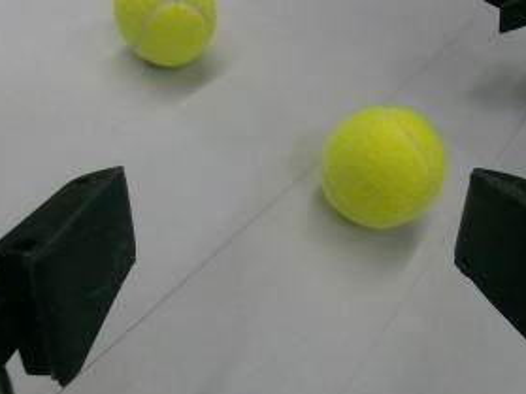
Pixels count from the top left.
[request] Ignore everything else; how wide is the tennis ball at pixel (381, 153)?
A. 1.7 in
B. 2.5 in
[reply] B
